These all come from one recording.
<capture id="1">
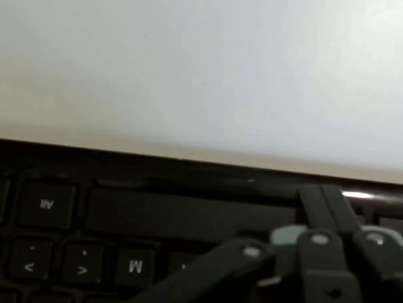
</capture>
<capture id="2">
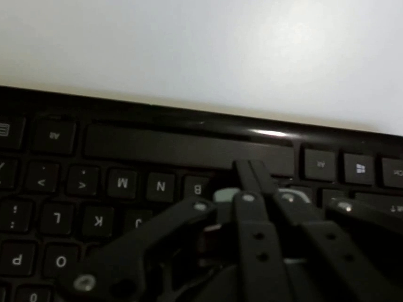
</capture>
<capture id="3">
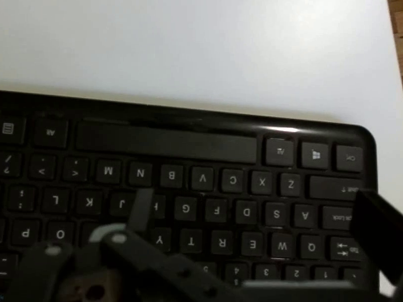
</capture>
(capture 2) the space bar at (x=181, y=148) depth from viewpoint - 177 millimetres
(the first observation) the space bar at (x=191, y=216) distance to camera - 188 millimetres
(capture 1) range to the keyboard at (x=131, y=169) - 193 millimetres
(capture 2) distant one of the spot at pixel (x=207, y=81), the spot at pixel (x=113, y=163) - the spot at pixel (x=207, y=81)
